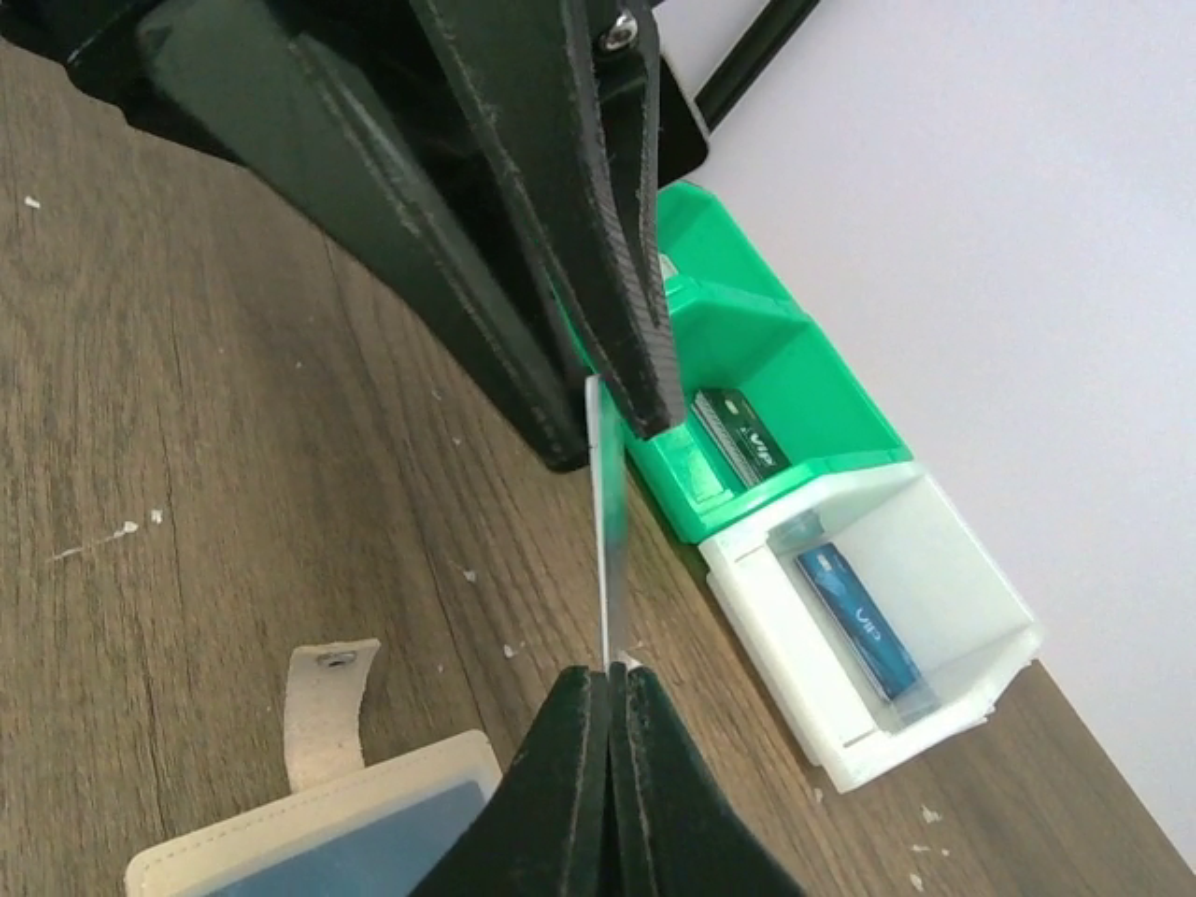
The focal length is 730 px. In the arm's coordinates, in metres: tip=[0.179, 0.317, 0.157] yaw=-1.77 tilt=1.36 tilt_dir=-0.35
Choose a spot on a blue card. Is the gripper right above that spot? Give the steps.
Blue card: pixel (365, 856)
Spot straight below the gripper: (606, 711)
Error right in the image ≈ 0.019 m (measured parallel to the ground, though from here the point appears left of the landing spot)
Error up in the image ≈ 0.027 m (measured parallel to the ground, though from here the point appears below the landing spot)
Image right, in the arm's axes = (cos(yaw), sin(yaw)) = (cos(-1.77), sin(-1.77)) = (-0.198, -0.980)
Image up, in the arm's axes = (-sin(yaw), cos(yaw)) = (0.980, -0.198)
Move = error right * image right + error up * image up = 0.019 * (-0.198, -0.980) + 0.027 * (0.980, -0.198) = (0.023, -0.024) m
New position = tip + move = (0.179, 0.317) + (0.023, -0.024) = (0.202, 0.293) m
Length of the move = sqrt(0.023^2 + (-0.024)^2) = 0.033 m
Lined up (within 0.02 m)? 0.033 >= 0.02, so no
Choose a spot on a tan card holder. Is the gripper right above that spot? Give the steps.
Tan card holder: pixel (281, 832)
Spot straight below the gripper: (606, 711)
Error right in the image ≈ -0.005 m
Error up in the image ≈ 0.028 m (measured parallel to the ground, though from here the point appears below the landing spot)
Image right, in the arm's axes = (cos(yaw), sin(yaw)) = (cos(-1.77), sin(-1.77)) = (-0.198, -0.980)
Image up, in the arm's axes = (-sin(yaw), cos(yaw)) = (0.980, -0.198)
Move = error right * image right + error up * image up = -0.005 * (-0.198, -0.980) + 0.028 * (0.980, -0.198) = (0.028, -0.001) m
New position = tip + move = (0.179, 0.317) + (0.028, -0.001) = (0.207, 0.316) m
Length of the move = sqrt(0.028^2 + (-0.001)^2) = 0.028 m
Lined up (within 0.02 m)? 0.028 >= 0.02, so no
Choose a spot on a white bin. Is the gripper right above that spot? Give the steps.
White bin: pixel (916, 626)
Spot straight below the gripper: (606, 711)
Error right in the image ≈ 0.318 m
Error up in the image ≈ 0.221 m
Image right, in the arm's axes = (cos(yaw), sin(yaw)) = (cos(-1.77), sin(-1.77)) = (-0.198, -0.980)
Image up, in the arm's axes = (-sin(yaw), cos(yaw)) = (0.980, -0.198)
Move = error right * image right + error up * image up = 0.318 * (-0.198, -0.980) + 0.221 * (0.980, -0.198) = (0.154, -0.355) m
New position = tip + move = (0.179, 0.317) + (0.154, -0.355) = (0.333, -0.038) m
Length of the move = sqrt(0.154^2 + (-0.355)^2) = 0.387 m
Lined up (within 0.02 m)? 0.387 >= 0.02, so no
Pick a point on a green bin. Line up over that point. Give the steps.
Green bin: pixel (776, 365)
Spot straight below the gripper: (606, 711)
Error right in the image ≈ 0.206 m
Error up in the image ≈ 0.372 m
Image right, in the arm's axes = (cos(yaw), sin(yaw)) = (cos(-1.77), sin(-1.77)) = (-0.198, -0.980)
Image up, in the arm's axes = (-sin(yaw), cos(yaw)) = (0.980, -0.198)
Move = error right * image right + error up * image up = 0.206 * (-0.198, -0.980) + 0.372 * (0.980, -0.198) = (0.324, -0.276) m
New position = tip + move = (0.179, 0.317) + (0.324, -0.276) = (0.503, 0.041) m
Length of the move = sqrt(0.324^2 + (-0.276)^2) = 0.426 m
Lined up before the move (within 0.02 m)? 0.426 >= 0.02, so no
